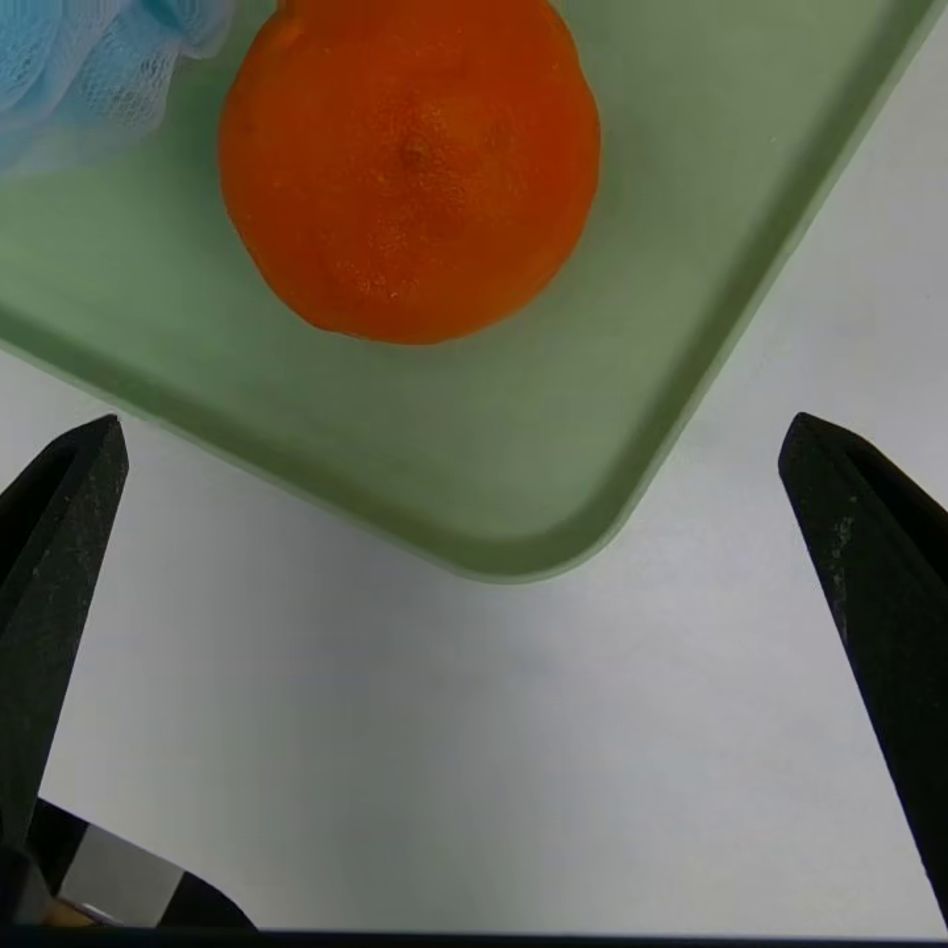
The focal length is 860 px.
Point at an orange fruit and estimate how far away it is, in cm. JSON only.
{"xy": [410, 163], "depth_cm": 13.9}
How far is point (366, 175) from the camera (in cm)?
14.1
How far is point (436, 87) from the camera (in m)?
0.135
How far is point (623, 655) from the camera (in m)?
0.238
